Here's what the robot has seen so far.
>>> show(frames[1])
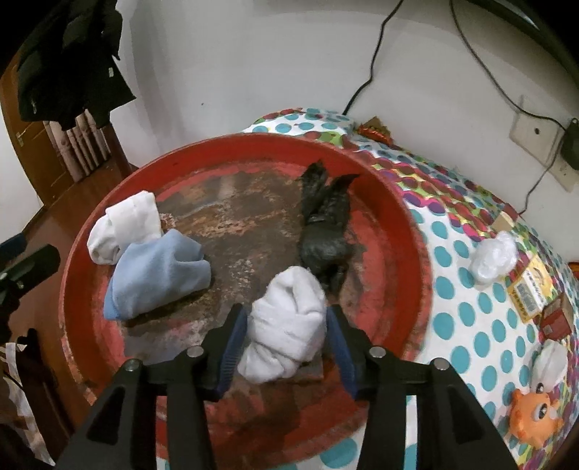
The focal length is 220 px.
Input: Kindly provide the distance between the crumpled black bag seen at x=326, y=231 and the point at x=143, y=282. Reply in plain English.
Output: It's about 130mm.
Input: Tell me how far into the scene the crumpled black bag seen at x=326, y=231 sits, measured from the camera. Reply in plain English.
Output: The camera is 149mm from the crumpled black bag seen at x=326, y=231.
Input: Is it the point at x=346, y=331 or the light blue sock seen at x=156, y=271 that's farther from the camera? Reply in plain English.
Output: The light blue sock seen at x=156, y=271, it's more distant.
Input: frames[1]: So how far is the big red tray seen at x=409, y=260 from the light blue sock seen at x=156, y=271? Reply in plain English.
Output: The distance is about 183mm.
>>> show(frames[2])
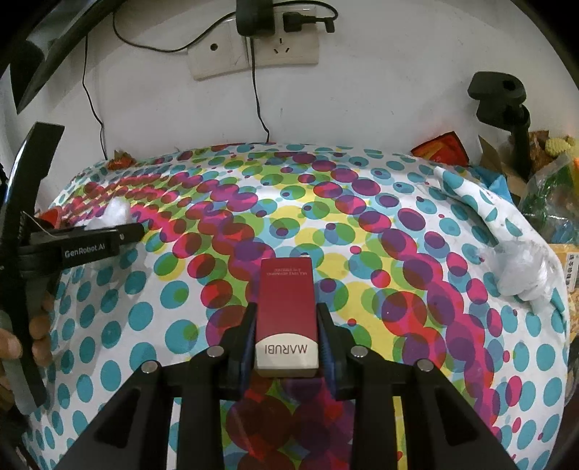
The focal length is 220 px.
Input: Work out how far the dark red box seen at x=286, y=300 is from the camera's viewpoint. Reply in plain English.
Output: It's roughly 104mm from the lens.
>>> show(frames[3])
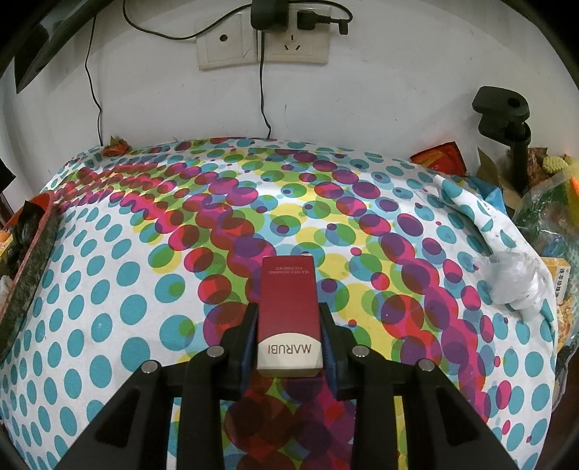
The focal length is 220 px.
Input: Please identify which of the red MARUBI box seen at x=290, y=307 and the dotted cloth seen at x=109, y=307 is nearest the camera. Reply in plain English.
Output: The red MARUBI box is in front.
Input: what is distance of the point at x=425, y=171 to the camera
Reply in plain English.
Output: Roughly 246mm.
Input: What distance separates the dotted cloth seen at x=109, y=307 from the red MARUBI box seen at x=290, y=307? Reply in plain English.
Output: Close to 141mm.
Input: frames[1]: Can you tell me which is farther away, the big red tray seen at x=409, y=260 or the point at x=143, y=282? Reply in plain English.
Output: the big red tray seen at x=409, y=260
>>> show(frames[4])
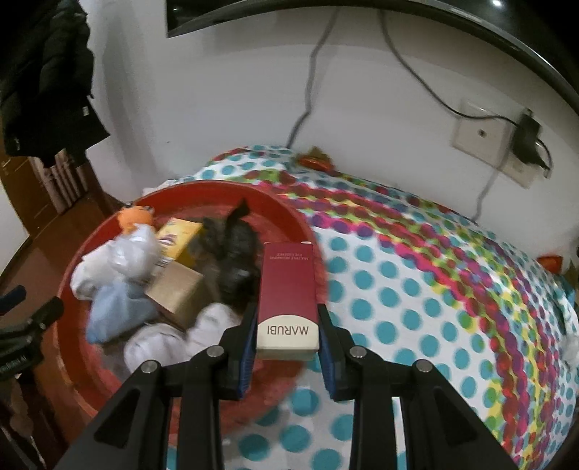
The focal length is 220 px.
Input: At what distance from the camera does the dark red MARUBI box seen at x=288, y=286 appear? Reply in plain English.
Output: Approximately 109mm.
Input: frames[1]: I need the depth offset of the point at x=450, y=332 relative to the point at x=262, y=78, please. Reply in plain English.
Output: About -246mm.
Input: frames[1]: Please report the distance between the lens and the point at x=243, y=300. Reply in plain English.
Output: I'd estimate 162mm.
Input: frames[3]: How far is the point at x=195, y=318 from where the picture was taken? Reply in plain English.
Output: Close to 127mm.
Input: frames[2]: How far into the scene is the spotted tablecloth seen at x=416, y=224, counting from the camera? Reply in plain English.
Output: 170mm.
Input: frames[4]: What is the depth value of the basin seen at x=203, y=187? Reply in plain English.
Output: Close to 305mm.
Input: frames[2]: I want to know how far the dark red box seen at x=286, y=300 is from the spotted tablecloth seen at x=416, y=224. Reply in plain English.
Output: Roughly 140mm.
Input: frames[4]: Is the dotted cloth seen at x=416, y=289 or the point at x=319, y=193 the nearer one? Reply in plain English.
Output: The dotted cloth seen at x=416, y=289, I think.
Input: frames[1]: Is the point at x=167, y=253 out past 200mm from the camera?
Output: no
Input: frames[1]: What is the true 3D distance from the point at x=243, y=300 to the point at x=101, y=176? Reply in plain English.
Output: Roughly 2306mm.
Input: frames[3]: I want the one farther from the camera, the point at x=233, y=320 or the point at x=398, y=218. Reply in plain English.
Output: The point at x=398, y=218.
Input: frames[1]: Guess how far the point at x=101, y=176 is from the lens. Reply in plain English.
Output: The depth is 1499mm.
